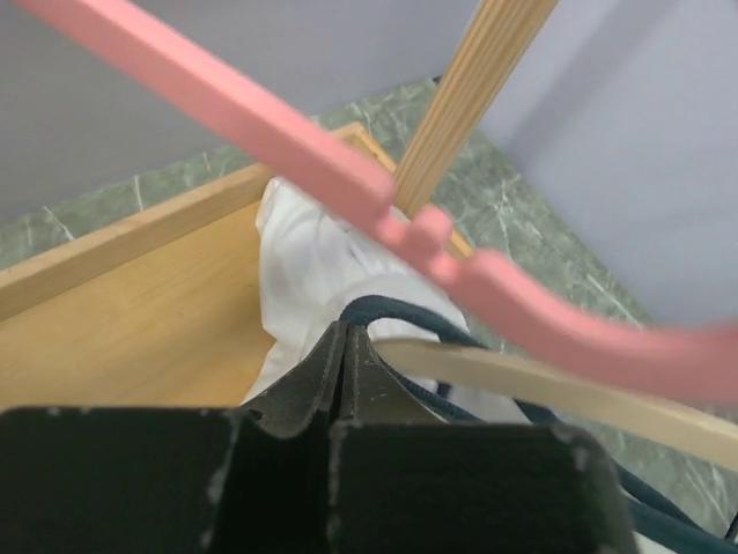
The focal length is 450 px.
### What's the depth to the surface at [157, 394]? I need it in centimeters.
39.8

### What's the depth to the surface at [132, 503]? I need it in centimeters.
2.9

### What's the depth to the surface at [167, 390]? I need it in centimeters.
40.1

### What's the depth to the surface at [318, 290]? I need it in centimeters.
41.7

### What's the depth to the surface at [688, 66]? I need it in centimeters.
49.9

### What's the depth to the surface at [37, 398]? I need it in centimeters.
37.0

